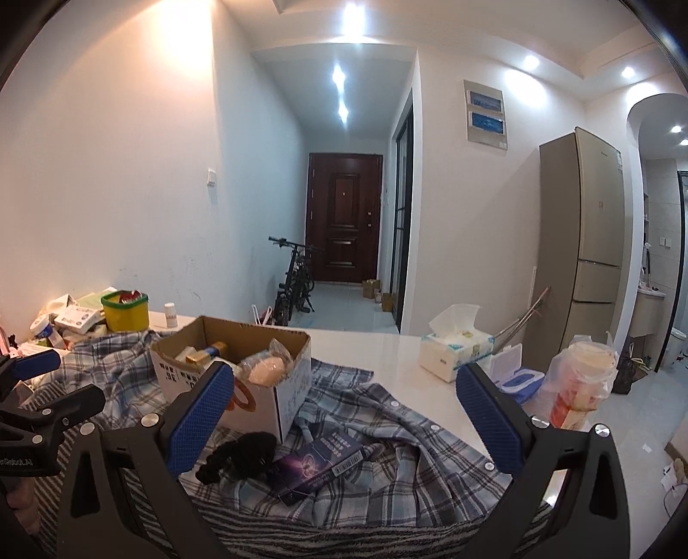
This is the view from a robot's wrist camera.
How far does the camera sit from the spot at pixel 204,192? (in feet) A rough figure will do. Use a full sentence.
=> The spot at pixel 204,192 has a depth from the camera of 4 feet.
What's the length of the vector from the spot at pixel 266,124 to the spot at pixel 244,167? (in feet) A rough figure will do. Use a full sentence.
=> The real-world distance between the spot at pixel 266,124 and the spot at pixel 244,167 is approximately 2 feet.
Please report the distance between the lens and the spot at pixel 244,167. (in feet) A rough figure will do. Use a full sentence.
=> From the lens, the spot at pixel 244,167 is about 6 feet away.
